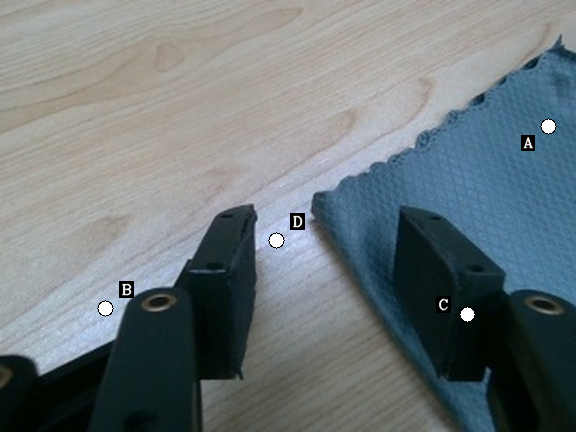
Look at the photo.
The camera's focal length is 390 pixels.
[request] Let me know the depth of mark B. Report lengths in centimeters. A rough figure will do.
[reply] About 11 cm from the camera.
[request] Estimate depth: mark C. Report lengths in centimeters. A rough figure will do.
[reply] Depth: 7 cm.
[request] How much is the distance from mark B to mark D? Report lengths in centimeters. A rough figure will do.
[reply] That's roughly 5 cm.
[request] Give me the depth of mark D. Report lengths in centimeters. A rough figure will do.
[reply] It's about 12 cm away.
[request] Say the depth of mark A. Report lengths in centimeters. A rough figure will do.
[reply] Somewhere near 13 cm.
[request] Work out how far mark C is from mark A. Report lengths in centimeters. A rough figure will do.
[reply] My estimate is 10 cm.
